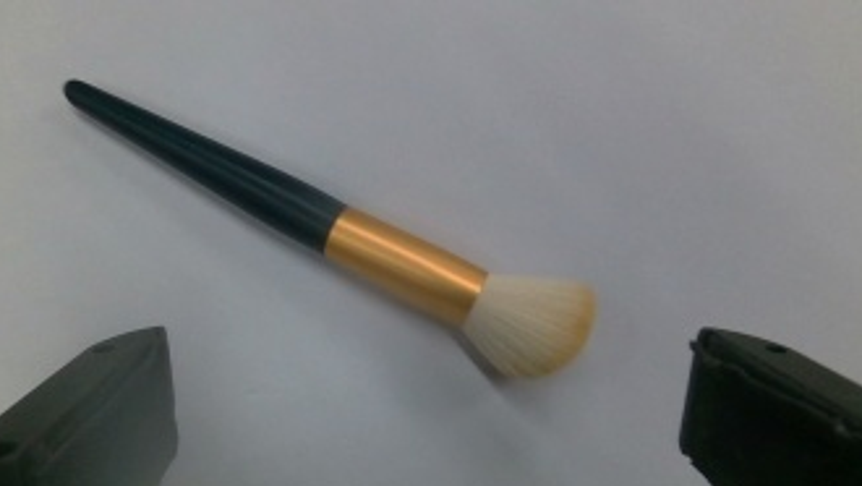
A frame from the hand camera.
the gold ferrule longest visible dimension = 1.8 inches.
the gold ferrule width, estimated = 0.7 inches.
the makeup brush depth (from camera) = 5.9 inches.
